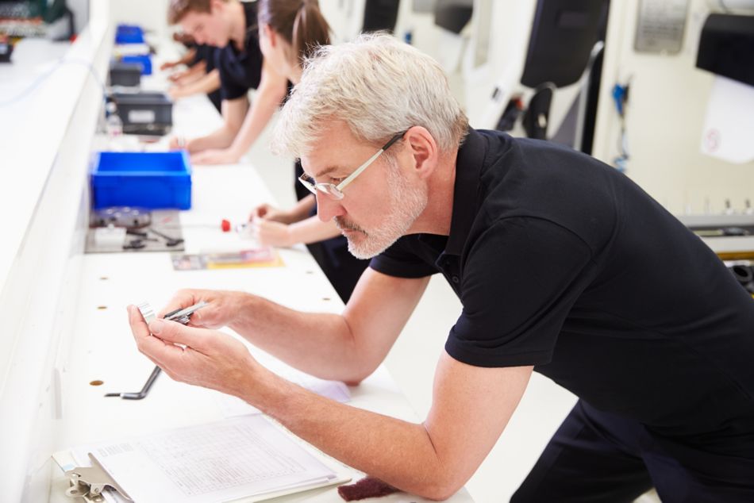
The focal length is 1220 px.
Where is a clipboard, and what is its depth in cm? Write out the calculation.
Position in the image: (113, 489)
Endpoints: (53, 485), (358, 473)
Apparent size = √((358 − 53)² + (485 − 473)²) = 305 px
Real size ≈ 33.2 cm
Distance = focal length × real size ÷ apparent size = 1220 × 33.2 ÷ 305 = 132.8 cm
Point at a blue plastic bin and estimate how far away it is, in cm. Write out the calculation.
Position in the image: (141, 180)
Endpoints: (91, 179), (190, 180)
Apparent size = √((190 − 91)² + (180 − 179)²) = 99 px
Real size ≈ 18.9 cm
Distance = focal length × real size ÷ apparent size = 1220 × 18.9 ÷ 99 = 232.9 cm
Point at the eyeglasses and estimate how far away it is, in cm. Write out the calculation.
Position in the image: (342, 185)
Endpoints: (312, 193), (407, 130)
Apparent size = √((407 − 312)² + (193 − 130)²) = 114 px
Real size ≈ 13.1 cm
Distance = focal length × real size ÷ apparent size = 1220 × 13.1 ÷ 114 = 140.2 cm
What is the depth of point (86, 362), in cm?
162.3
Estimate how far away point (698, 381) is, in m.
1.464
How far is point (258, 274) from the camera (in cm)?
201.1
